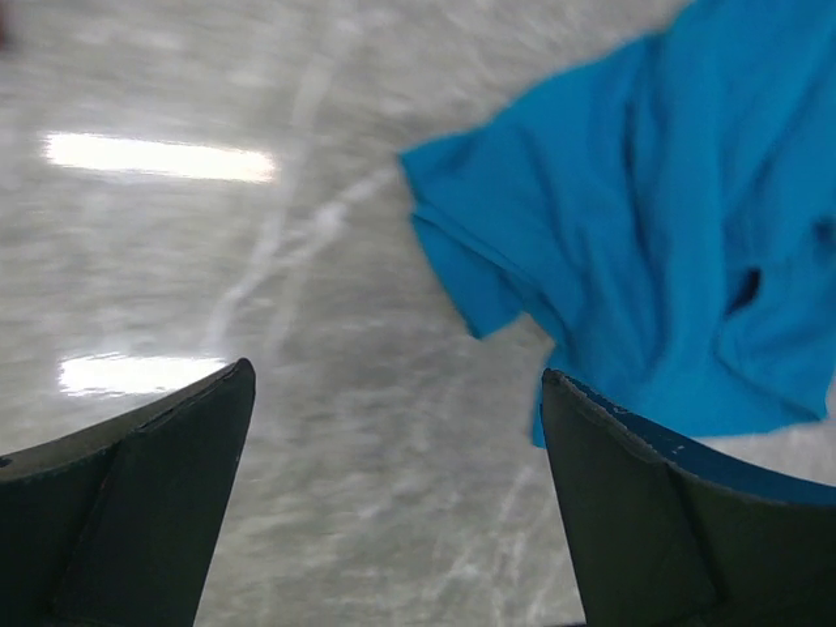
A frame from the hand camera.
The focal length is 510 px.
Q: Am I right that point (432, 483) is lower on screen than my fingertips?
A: Yes.
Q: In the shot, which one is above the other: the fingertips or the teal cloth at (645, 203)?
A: The teal cloth at (645, 203).
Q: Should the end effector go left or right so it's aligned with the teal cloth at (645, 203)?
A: Right.
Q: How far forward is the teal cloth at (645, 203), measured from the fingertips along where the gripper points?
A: About 5.3in.
